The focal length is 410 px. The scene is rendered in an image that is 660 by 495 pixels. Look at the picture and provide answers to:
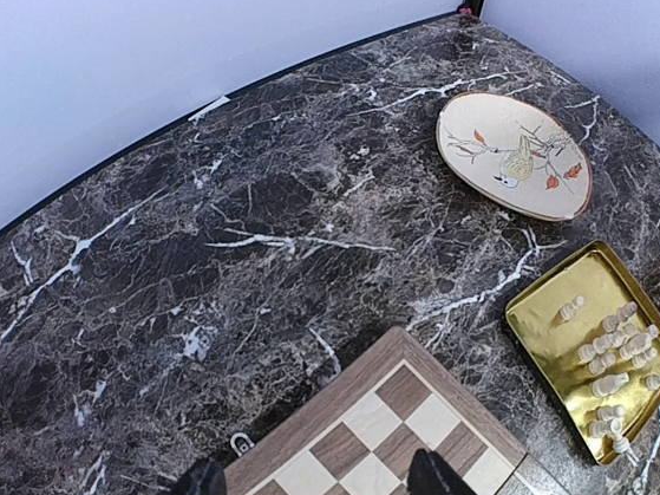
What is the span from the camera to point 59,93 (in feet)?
1.087

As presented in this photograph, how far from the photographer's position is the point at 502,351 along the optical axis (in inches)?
12.49

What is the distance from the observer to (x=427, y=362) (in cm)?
28.5

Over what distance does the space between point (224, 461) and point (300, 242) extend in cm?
19.7

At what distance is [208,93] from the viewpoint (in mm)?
473

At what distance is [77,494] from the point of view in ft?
0.756

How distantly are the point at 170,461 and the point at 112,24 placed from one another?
0.403 metres

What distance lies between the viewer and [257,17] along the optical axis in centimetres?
44.2

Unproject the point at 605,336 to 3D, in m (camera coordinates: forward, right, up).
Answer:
(0.287, 0.236, -0.073)

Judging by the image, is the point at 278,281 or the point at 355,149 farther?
the point at 355,149

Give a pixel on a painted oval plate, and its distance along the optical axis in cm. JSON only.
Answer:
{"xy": [514, 152], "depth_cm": 43.3}

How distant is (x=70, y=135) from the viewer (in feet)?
1.216

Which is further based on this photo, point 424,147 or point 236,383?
point 424,147

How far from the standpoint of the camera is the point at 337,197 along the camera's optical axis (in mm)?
394

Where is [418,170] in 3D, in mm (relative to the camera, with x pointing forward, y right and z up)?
(420, 94, 81)

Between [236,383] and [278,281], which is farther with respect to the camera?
[278,281]

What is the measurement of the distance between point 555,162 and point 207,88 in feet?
1.435

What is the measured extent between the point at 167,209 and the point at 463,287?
29.0 cm
